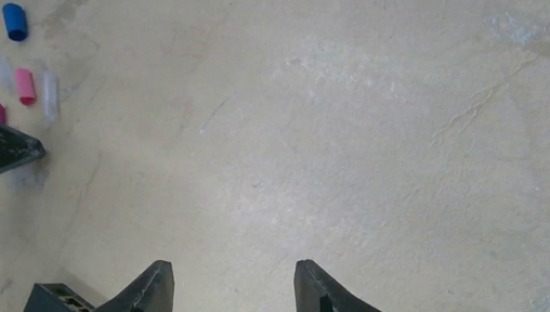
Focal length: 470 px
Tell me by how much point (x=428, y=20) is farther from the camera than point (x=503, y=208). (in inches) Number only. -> 1.5
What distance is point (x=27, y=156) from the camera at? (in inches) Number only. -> 13.1
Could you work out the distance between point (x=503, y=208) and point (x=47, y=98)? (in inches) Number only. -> 13.1
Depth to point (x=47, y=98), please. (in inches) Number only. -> 14.6
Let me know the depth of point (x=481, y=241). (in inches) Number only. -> 8.8
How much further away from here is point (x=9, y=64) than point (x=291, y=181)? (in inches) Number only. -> 5.2
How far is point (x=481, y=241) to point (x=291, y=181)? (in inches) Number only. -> 4.0
